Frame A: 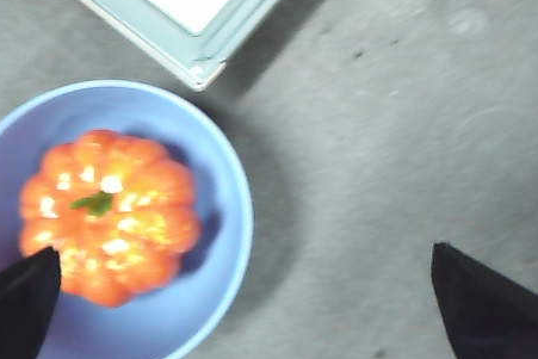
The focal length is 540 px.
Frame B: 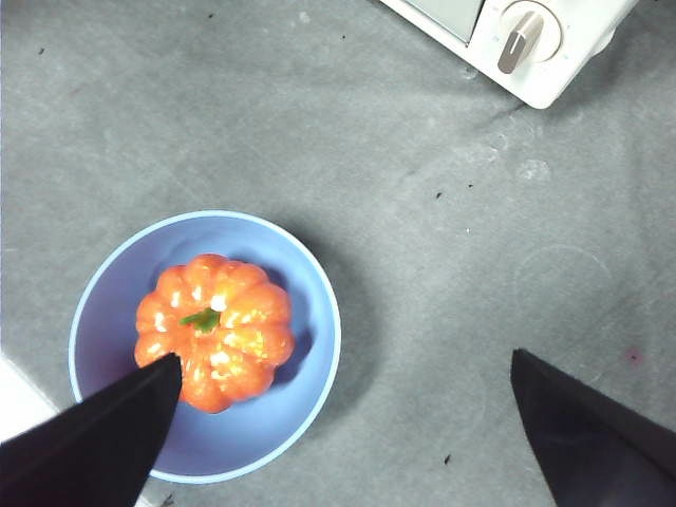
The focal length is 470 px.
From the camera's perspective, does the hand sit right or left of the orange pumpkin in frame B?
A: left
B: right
B
